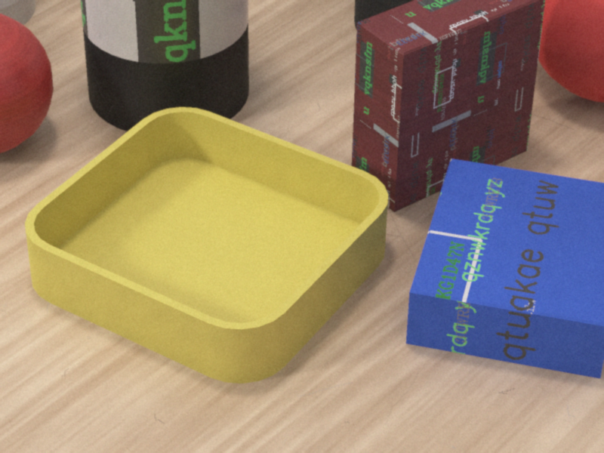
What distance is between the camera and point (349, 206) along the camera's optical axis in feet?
2.287

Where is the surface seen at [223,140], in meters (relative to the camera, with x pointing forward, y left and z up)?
(0.718, 0.034, 0.038)

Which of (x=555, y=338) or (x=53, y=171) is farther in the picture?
(x=53, y=171)

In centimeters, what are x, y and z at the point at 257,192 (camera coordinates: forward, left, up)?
(71.5, 2.0, 1.5)

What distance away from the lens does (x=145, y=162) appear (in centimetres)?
72.1

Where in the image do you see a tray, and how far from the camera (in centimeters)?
(208, 242), 68.8 centimeters

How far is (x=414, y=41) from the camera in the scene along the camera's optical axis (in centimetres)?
66.5

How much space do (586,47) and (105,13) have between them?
0.214 metres

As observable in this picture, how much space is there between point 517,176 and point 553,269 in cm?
6.1

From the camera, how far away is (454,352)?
0.641 meters

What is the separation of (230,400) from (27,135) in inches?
6.97

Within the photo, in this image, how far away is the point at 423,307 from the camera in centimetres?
63.1

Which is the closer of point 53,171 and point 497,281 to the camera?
point 497,281

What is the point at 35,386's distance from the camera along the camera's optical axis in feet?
2.049

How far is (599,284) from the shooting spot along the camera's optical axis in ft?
2.072

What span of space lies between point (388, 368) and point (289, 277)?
0.063 m

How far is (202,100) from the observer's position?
2.442 feet

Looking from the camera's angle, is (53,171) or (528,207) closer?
(528,207)
